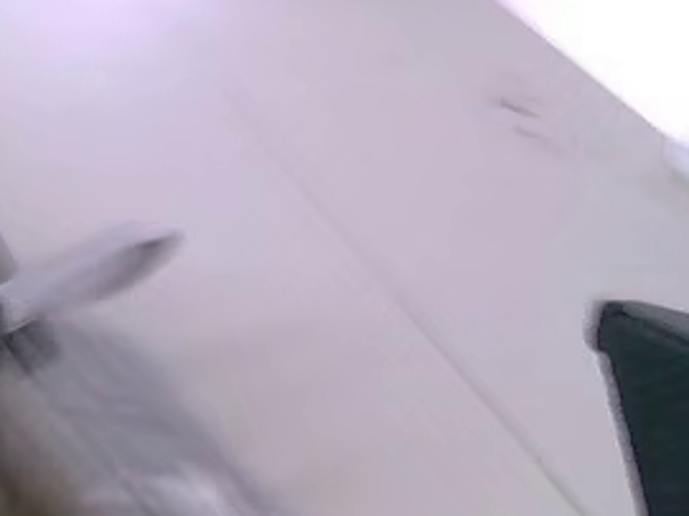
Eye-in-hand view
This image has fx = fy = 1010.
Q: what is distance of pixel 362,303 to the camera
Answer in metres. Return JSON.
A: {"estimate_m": 0.397}
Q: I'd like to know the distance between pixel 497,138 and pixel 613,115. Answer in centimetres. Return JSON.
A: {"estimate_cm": 17.4}
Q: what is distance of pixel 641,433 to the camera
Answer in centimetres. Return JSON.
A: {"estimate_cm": 9.8}
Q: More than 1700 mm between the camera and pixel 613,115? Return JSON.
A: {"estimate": false}
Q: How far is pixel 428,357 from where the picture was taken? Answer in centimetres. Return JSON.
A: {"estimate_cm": 38.8}
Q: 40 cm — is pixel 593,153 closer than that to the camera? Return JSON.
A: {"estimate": false}
